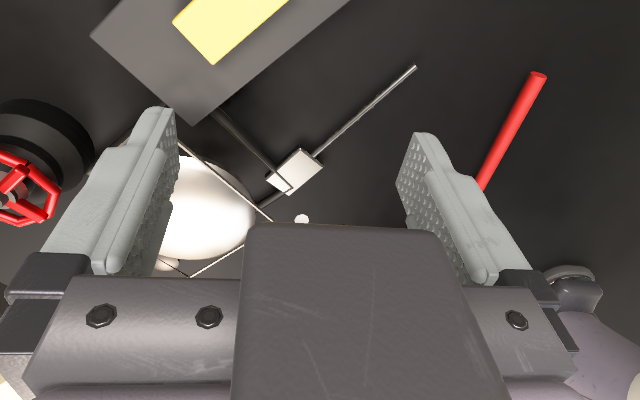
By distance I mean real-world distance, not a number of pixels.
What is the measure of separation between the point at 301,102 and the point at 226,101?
72mm

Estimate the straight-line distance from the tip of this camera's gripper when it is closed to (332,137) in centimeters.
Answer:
22.9

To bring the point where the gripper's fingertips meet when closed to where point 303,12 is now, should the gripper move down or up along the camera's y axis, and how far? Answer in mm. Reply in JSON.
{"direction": "up", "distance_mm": 119}

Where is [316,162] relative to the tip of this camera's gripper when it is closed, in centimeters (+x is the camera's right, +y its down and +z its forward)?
(0.6, -1.9, 24.0)

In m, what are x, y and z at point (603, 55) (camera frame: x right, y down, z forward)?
(0.271, -0.138, 0.356)

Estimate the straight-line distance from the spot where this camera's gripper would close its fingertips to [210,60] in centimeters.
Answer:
17.1

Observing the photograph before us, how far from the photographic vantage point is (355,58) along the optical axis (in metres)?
0.338

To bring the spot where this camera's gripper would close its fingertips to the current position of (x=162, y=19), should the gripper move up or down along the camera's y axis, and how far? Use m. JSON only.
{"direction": "up", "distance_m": 0.112}

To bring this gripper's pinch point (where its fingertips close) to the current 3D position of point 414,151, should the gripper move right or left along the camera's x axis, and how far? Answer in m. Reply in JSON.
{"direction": "right", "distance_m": 0.049}

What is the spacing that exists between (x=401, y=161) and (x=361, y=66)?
12.2 centimetres

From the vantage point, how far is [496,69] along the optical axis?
1.170ft

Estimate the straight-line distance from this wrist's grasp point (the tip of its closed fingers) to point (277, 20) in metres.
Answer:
0.171

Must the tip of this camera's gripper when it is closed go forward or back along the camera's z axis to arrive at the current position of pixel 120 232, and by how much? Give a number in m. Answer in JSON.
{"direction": "back", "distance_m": 0.065}

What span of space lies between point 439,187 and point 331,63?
0.246 meters

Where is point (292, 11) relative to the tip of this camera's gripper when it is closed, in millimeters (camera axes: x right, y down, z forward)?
(-11, -120, 122)

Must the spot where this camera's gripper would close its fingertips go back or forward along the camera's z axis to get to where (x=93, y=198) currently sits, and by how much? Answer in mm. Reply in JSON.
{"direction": "back", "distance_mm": 60}

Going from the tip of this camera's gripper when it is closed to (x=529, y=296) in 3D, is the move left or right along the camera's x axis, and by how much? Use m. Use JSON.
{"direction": "right", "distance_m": 0.056}

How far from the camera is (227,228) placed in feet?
1.211

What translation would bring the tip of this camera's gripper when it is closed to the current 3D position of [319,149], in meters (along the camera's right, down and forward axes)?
(0.009, -0.031, 0.232)

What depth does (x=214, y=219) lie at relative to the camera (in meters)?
0.360
